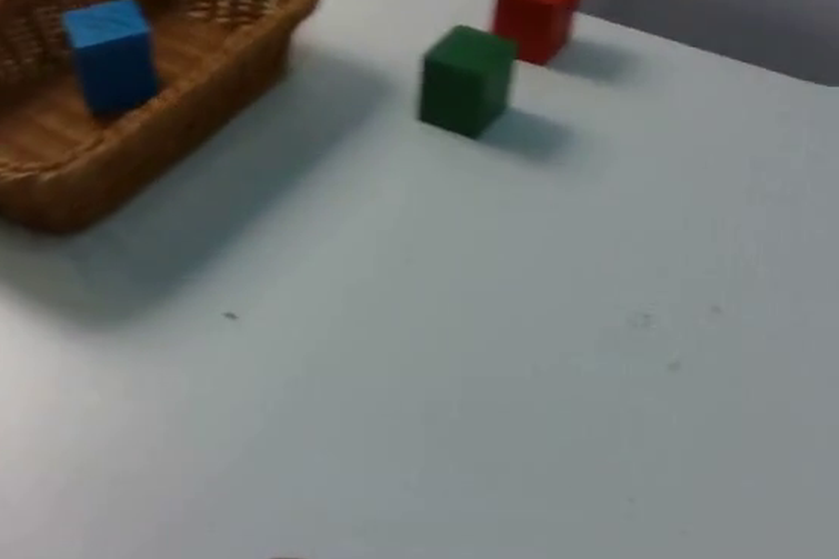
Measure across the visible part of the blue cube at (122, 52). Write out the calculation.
Actual span ~ 5.2 cm
Edges: (76, 66), (151, 45)
Span in the image = sqrt((151 - 76)**2 + (66 - 45)**2) = 78 px
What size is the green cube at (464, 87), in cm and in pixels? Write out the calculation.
Actual span ~ 7.1 cm
Edges: (455, 132), (476, 29)
Span in the image = sqrt((476 - 455)**2 + (132 - 29)**2) = 105 px
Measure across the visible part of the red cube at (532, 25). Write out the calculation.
Actual span ~ 5.9 cm
Edges: (494, 25), (571, 25)
Span in the image = 571 - 494 = 77 px
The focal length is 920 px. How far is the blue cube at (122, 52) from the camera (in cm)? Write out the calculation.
Distance = focal length * actual span / span in the image = 920 * 5.2 / 78 = 61.3 cm
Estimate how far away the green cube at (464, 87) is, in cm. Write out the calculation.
Distance = focal length * actual span / span in the image = 920 * 7.1 / 105 = 62.2 cm
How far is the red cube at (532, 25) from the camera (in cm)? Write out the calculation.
Distance = focal length * actual span / span in the image = 920 * 5.9 / 77 = 70.5 cm
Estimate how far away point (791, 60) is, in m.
0.752
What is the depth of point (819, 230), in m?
0.583
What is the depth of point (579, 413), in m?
0.489
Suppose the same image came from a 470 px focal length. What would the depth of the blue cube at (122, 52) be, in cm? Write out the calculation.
Distance = focal length * actual span / span in the image = 470 * 5.2 / 78 = 31.3 cm
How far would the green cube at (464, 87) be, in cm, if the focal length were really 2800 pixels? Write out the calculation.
Distance = focal length * actual span / span in the image = 2800 * 7.1 / 105 = 189.3 cm
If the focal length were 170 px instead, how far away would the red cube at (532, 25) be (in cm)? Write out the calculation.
Distance = focal length * actual span / span in the image = 170 * 5.9 / 77 = 13.0 cm
